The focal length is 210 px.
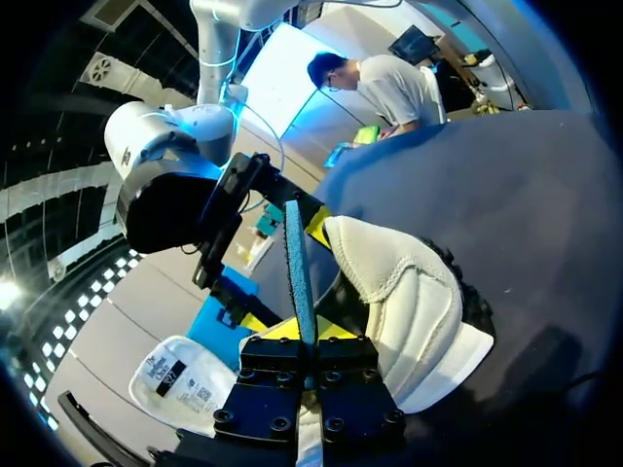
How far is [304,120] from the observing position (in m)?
1.815

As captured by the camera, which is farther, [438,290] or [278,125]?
[278,125]

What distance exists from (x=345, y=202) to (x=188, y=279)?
2.487 m

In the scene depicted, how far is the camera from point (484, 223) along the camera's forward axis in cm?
13.6

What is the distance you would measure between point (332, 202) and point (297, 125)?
64.77 inches

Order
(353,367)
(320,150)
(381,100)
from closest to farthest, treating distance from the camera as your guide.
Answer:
1. (353,367)
2. (381,100)
3. (320,150)

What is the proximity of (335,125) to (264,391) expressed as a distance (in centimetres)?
217.9

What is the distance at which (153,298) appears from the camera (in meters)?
1.749

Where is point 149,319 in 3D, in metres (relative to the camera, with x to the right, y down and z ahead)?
(-1.678, 0.852, 1.537)

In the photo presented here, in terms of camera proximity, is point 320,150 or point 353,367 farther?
point 320,150

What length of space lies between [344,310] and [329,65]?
1119mm

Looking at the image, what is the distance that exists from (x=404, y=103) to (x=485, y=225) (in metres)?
0.791

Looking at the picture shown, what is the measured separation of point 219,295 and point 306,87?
186.1cm

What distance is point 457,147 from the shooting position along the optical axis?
21.9 cm

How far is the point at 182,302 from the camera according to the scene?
79.82 inches

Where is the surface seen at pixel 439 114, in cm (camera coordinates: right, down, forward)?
(57.3, -54.9, 65.6)

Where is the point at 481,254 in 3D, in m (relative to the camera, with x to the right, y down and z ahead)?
(0.141, 0.013, 0.126)

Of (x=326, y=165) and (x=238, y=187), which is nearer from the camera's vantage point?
(x=238, y=187)

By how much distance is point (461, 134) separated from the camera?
0.218 m

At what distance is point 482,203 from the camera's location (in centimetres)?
14.6

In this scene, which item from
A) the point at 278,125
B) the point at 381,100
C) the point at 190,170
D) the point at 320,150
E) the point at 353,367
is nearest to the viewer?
the point at 353,367

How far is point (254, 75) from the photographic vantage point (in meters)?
1.377

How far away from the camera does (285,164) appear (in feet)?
6.956
